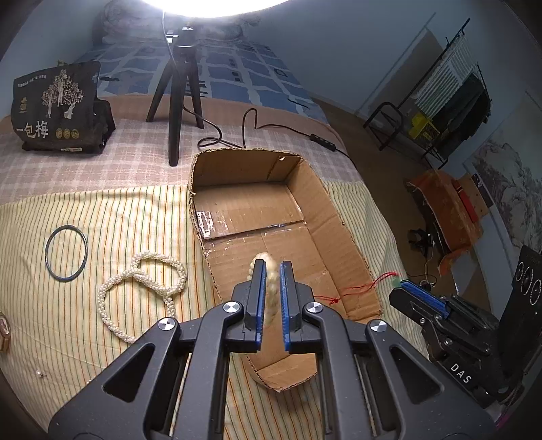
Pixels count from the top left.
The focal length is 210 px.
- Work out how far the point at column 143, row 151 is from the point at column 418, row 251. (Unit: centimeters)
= 136.0
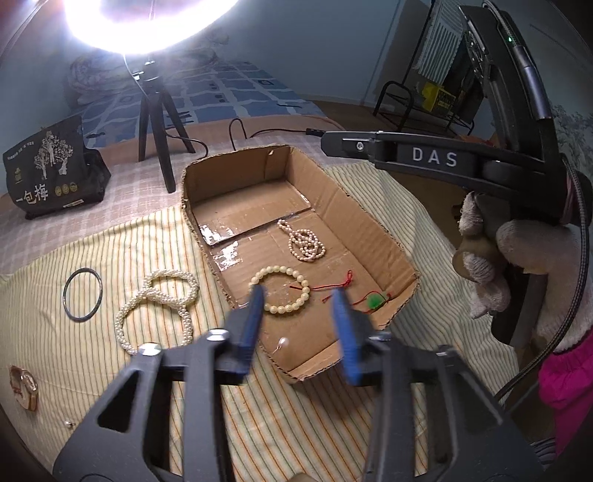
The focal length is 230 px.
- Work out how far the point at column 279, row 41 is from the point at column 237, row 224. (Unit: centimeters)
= 159.1
